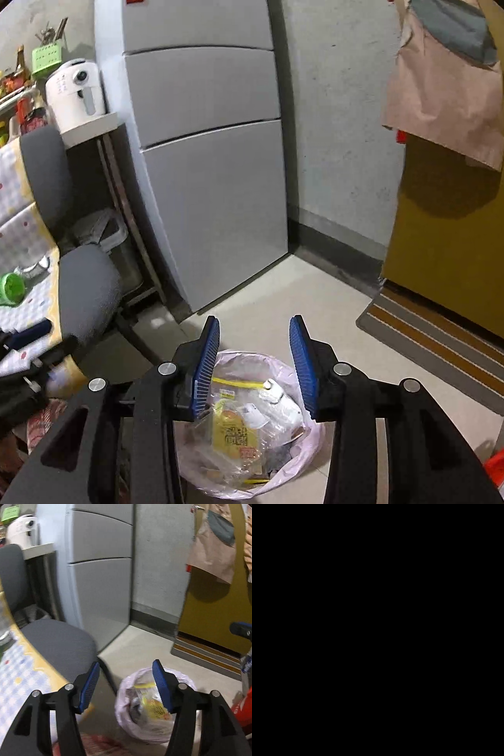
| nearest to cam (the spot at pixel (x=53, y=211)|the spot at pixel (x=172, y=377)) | spot at pixel (x=172, y=377) |
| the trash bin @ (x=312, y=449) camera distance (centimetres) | 24.9 |
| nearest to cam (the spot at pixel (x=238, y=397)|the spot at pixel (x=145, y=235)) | spot at pixel (x=238, y=397) |
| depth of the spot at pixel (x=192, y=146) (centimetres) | 59.5 |
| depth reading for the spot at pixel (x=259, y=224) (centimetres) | 89.3 |
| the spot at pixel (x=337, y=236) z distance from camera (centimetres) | 93.5 |
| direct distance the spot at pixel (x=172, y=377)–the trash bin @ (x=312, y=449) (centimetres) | 32.2 |
